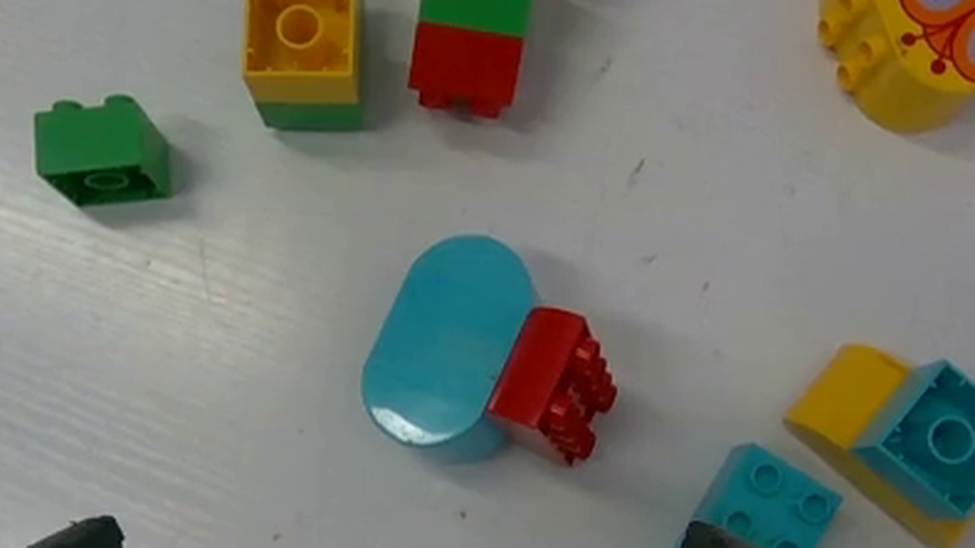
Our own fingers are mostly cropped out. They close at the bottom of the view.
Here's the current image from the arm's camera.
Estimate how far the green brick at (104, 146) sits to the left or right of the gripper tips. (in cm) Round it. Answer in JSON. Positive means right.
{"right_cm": -9}
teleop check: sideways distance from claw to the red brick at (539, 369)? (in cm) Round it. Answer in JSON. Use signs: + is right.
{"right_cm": 3}
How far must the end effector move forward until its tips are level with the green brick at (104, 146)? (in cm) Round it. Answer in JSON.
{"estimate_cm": 16}
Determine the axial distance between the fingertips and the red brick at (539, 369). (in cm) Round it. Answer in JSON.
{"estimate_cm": 9}
